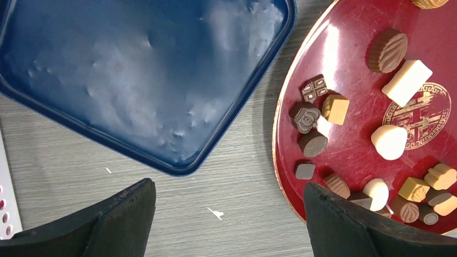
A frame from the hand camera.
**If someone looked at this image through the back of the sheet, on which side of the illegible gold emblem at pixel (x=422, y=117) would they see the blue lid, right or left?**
right

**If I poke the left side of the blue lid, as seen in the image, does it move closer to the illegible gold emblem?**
yes

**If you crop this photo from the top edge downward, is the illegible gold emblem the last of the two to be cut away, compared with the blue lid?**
yes

